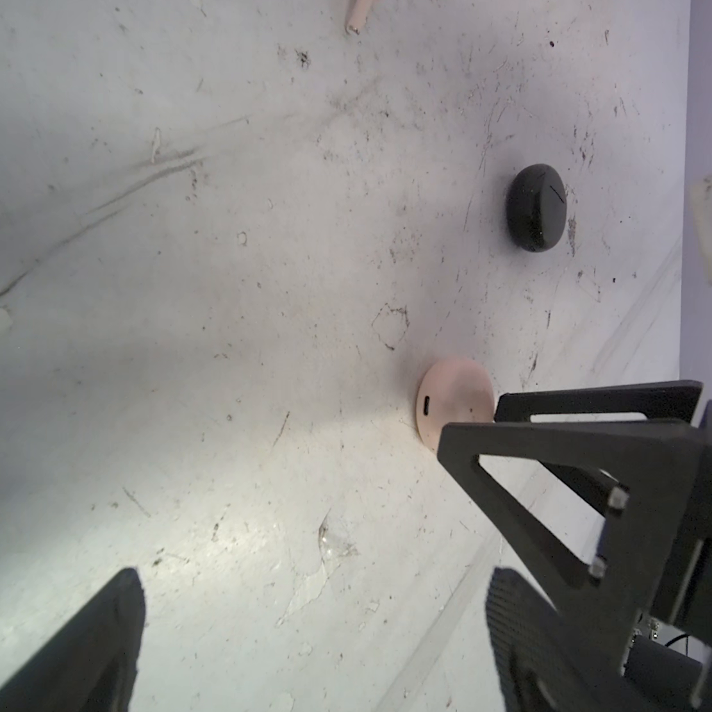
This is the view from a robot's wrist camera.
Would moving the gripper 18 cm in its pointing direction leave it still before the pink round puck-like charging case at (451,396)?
nope
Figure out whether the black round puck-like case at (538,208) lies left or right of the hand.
Pretty sure it's right.
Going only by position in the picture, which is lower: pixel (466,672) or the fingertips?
In the picture, pixel (466,672) appears lower than the fingertips.
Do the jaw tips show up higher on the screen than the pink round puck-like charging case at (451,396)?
Nope.
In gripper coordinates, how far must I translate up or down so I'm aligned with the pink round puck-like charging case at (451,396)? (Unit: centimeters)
You'd move 3.6 cm down.
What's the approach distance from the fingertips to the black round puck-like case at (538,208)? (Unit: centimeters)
20.0 cm more.
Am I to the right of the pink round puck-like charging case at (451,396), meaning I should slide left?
nope
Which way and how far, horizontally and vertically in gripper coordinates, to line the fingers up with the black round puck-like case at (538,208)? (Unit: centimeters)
Shift 12.6 cm right and 4.2 cm up.
